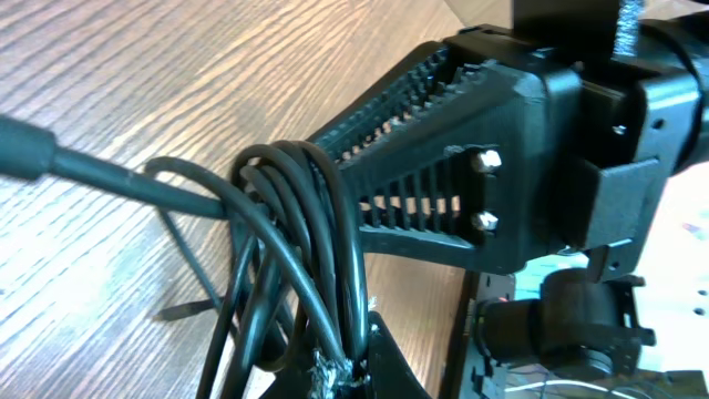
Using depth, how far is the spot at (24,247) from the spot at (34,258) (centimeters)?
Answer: approx 0.8 cm
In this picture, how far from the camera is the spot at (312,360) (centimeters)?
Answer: Maybe 6.6 cm.
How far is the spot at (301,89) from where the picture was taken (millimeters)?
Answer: 381 mm from the camera.
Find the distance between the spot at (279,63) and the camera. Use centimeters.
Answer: Roughly 37.3 cm from the viewpoint.
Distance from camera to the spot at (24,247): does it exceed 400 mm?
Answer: no
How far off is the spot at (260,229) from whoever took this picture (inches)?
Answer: I'd estimate 3.4 in.
